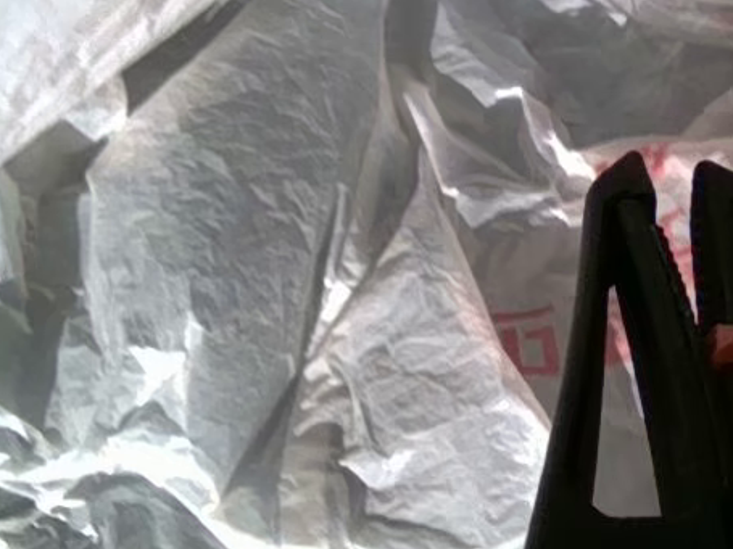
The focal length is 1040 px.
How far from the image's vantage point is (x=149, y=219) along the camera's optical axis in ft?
0.870

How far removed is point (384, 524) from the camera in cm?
24.0

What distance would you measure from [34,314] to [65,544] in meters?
0.054

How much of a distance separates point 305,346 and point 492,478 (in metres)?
0.062

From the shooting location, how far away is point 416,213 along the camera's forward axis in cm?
27.2

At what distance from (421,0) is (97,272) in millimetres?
108

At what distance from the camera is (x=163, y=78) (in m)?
0.278

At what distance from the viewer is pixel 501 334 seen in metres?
0.239

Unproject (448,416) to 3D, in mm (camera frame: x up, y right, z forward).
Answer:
(-32, 19, 237)

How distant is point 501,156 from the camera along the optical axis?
0.890ft

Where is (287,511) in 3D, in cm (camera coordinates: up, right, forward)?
(-5.5, -1.7, 25.1)

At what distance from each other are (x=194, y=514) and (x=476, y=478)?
6.9cm

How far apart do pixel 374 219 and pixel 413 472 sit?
0.070 meters

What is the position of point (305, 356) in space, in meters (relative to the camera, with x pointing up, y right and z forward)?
(-0.020, -0.014, 0.263)

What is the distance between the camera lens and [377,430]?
0.248 m

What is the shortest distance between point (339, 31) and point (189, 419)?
0.111 m

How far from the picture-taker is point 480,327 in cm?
24.2

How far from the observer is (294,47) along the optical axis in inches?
11.33
